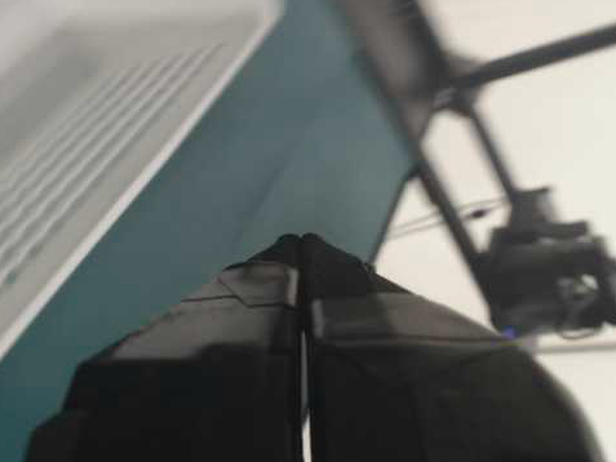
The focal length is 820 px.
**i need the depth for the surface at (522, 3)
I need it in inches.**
51.1 inches.

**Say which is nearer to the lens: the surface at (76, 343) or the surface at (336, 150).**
The surface at (76, 343).

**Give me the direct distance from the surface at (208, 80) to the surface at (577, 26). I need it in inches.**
40.7 inches.

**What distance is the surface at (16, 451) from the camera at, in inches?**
16.3 inches.

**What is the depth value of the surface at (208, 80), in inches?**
15.8 inches.

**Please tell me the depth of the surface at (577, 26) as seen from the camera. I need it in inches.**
50.5 inches.

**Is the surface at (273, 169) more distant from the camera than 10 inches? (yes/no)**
Yes.

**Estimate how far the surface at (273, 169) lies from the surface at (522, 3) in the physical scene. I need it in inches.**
33.1 inches.

